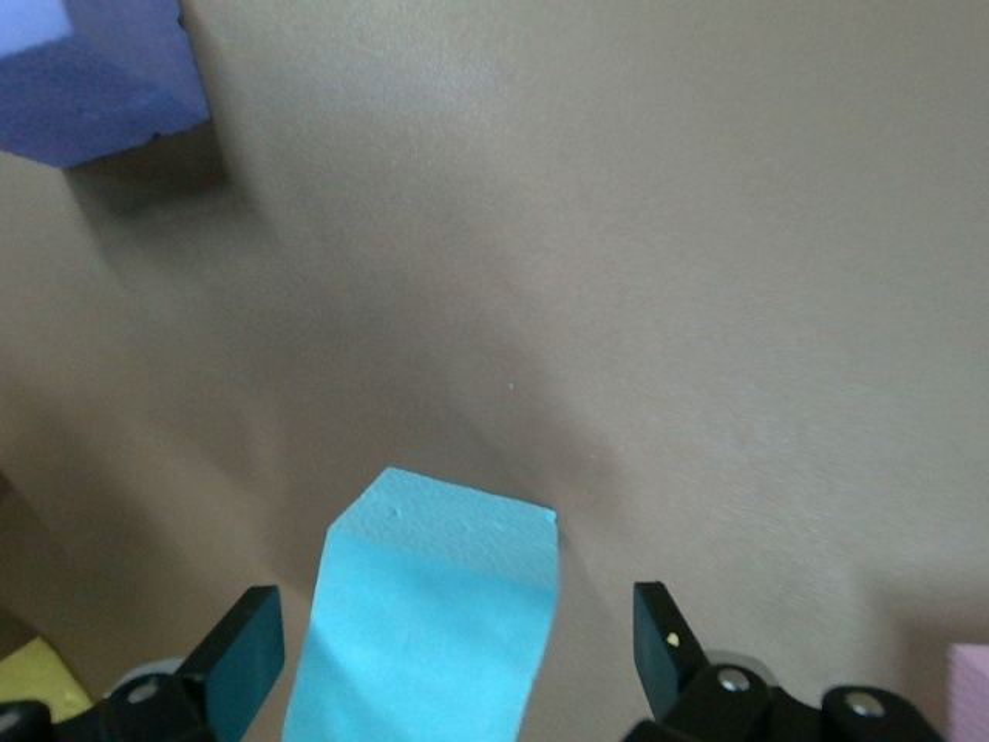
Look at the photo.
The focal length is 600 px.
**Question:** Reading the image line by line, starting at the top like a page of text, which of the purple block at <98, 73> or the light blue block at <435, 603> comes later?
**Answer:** the light blue block

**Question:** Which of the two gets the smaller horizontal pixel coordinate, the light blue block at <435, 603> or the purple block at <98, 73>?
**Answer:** the purple block

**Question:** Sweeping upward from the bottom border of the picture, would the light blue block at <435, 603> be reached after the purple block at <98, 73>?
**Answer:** no

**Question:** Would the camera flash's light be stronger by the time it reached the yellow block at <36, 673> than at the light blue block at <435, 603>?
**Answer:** no

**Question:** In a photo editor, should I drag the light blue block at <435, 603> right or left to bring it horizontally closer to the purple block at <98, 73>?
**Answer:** left

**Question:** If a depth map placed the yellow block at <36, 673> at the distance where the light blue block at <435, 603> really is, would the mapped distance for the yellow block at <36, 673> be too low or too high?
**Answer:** too low

